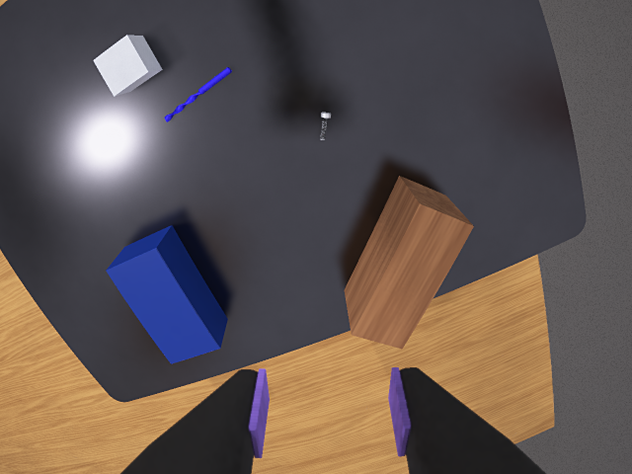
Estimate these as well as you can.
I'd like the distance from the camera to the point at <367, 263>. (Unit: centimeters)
About 34.3 cm
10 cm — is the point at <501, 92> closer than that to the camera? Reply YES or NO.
NO
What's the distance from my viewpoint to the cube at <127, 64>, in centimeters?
About 26.5 cm
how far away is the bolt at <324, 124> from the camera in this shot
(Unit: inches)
About 12.4 in
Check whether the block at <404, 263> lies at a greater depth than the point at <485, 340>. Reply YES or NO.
NO
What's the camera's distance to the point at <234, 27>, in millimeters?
About 287 mm
